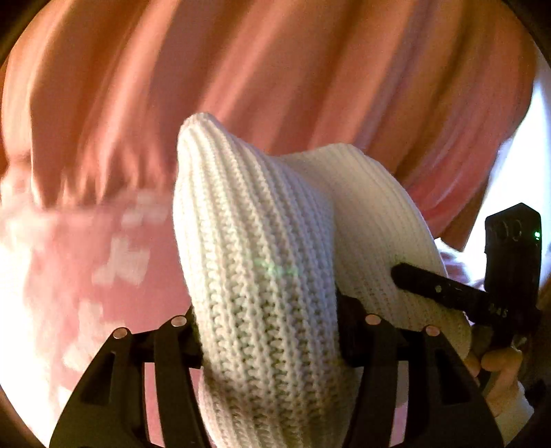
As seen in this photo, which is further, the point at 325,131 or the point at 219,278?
the point at 325,131

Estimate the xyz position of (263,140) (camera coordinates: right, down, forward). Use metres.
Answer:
(-0.023, -0.150, 0.353)

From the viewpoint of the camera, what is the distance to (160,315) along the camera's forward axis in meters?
0.239

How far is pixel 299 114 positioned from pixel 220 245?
32.8 centimetres

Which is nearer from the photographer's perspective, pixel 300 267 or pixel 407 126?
pixel 300 267

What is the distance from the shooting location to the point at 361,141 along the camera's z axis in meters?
0.381

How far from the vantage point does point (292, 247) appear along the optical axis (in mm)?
82

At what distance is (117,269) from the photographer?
10.08 inches

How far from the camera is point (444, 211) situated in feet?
2.062

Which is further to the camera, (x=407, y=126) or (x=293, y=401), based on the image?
(x=407, y=126)

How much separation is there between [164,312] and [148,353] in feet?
0.726

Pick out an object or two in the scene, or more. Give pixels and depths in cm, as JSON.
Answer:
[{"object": "white rib-knit garment", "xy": [262, 248], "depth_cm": 7.9}]

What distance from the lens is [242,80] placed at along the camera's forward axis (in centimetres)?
26.6

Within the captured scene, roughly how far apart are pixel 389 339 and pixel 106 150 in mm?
394

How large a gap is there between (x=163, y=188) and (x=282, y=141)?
249mm

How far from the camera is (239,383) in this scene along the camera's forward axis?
0.060 meters

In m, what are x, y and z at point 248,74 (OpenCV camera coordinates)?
(-0.043, -0.227, 0.259)

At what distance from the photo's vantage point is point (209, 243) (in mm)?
81
